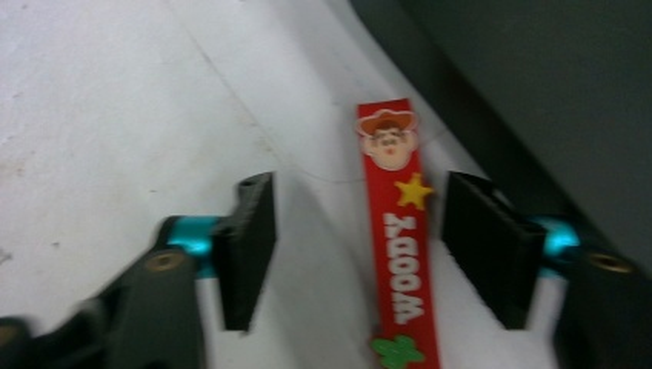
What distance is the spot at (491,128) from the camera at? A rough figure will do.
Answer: 3 in
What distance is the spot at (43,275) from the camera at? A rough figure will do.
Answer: 5 in
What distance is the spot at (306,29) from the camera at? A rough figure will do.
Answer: 5 in
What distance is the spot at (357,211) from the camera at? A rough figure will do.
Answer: 4 in
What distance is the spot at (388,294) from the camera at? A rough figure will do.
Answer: 4 in
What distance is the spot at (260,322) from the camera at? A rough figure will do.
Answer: 4 in
